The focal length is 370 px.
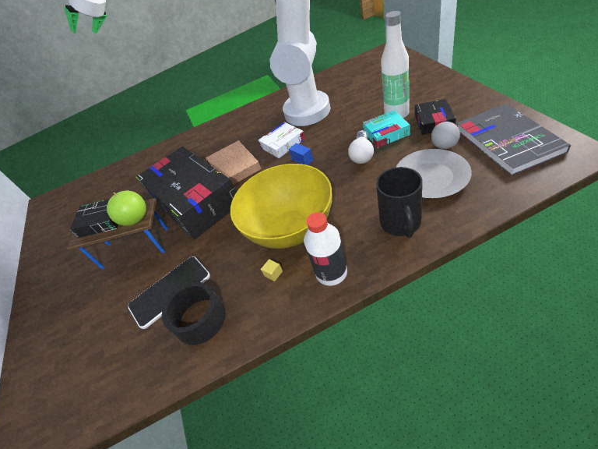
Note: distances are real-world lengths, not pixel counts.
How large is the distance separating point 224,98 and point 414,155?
185.7cm

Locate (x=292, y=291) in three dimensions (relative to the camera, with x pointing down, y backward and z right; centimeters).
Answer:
(11.6, -64.1, -1.2)

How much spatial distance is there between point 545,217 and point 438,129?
105.2 cm

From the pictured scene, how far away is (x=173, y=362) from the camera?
1.981 ft

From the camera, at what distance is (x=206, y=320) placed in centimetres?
58.9

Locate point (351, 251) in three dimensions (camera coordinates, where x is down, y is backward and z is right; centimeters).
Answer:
(4.9, -66.8, 9.6)

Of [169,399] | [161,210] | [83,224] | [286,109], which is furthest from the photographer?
[286,109]

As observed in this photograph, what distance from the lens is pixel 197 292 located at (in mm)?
653

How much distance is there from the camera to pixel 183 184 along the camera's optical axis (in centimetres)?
79.3

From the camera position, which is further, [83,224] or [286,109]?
[286,109]

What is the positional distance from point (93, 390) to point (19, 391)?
14.6cm

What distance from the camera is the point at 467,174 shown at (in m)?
0.707

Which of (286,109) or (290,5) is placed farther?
(286,109)

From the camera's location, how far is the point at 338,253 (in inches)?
22.85

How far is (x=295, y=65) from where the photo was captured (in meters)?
0.850

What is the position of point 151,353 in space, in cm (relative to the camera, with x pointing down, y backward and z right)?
(21.7, -62.4, -24.9)

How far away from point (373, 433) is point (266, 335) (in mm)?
771

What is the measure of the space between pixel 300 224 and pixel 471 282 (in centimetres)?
95.1

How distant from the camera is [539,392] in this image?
3.639 feet

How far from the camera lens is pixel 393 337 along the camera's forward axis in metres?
1.323

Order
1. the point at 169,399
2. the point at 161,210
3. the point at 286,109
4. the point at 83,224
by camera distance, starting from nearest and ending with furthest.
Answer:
the point at 169,399
the point at 83,224
the point at 161,210
the point at 286,109

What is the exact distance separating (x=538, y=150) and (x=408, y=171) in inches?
11.14

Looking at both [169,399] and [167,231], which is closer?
[169,399]
